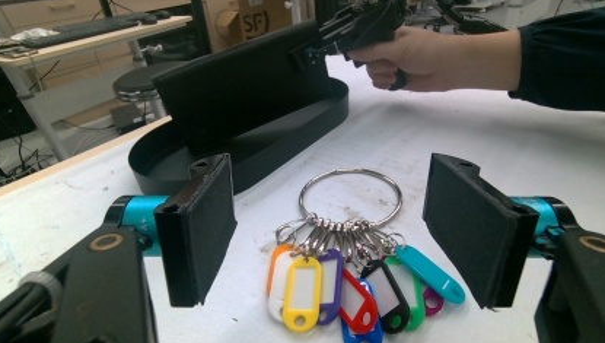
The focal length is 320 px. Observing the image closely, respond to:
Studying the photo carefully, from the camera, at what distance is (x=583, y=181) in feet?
0.879

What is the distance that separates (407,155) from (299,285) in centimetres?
19.1

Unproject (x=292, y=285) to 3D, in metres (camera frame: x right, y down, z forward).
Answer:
(-0.006, 0.071, 0.197)

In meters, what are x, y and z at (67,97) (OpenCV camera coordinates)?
(-1.161, -0.367, 1.539)

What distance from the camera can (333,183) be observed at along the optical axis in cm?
29.8

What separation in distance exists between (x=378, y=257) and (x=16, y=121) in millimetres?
2733

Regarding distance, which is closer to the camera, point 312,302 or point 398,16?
point 312,302

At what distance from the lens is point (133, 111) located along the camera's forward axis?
2.122 m

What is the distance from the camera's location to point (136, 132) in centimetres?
48.8

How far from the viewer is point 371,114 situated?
0.416 m

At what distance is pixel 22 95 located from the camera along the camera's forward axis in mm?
1376

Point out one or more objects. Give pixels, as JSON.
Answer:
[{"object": "key ring", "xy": [349, 197]}]

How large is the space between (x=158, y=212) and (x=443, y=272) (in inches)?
6.97

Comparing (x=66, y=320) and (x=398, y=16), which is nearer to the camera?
(x=66, y=320)

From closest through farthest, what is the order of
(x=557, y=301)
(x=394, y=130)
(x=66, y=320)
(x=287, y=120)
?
(x=66, y=320)
(x=557, y=301)
(x=394, y=130)
(x=287, y=120)

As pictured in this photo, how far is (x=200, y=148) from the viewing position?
1.218 ft

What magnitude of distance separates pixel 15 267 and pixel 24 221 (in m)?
0.070

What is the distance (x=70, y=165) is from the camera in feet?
1.362
